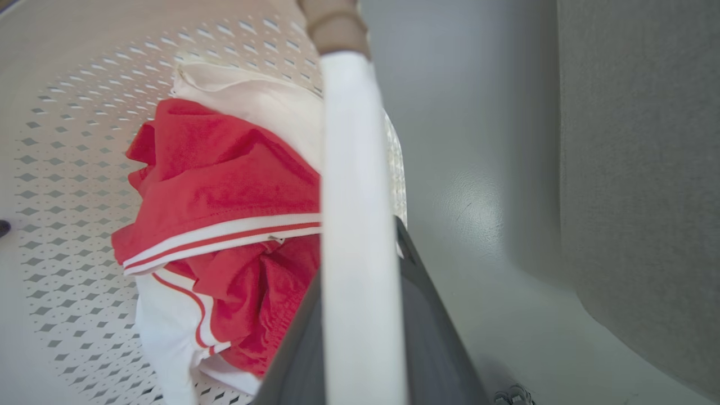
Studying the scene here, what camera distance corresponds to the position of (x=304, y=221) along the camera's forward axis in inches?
6.14

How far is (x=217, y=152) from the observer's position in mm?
169

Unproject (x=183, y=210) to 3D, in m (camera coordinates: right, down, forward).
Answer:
(-0.098, 0.004, 0.150)

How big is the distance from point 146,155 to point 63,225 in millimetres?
81

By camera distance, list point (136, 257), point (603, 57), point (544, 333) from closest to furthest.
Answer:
point (136, 257) → point (603, 57) → point (544, 333)

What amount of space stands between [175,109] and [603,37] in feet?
1.02

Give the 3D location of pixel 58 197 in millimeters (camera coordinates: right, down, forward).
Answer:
(-233, -4, 200)

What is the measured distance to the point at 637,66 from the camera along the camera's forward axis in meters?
0.16

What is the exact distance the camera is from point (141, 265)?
0.512 ft

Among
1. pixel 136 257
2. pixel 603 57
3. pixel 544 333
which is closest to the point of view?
pixel 136 257

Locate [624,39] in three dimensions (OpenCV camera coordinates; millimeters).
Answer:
(176, -109, 173)

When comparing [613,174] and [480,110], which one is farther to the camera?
[480,110]

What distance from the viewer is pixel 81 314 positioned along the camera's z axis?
8.26 inches

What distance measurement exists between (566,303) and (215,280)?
0.40m

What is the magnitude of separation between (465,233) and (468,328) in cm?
13.2

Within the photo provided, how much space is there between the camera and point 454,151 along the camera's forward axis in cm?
38.2

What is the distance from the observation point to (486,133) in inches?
14.59

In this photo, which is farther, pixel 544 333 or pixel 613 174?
pixel 544 333

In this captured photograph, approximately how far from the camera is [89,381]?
0.640 feet

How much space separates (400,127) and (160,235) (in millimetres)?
326

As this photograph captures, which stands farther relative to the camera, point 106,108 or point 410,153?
point 410,153

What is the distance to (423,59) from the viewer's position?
0.40 m

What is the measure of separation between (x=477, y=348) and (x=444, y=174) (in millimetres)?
244
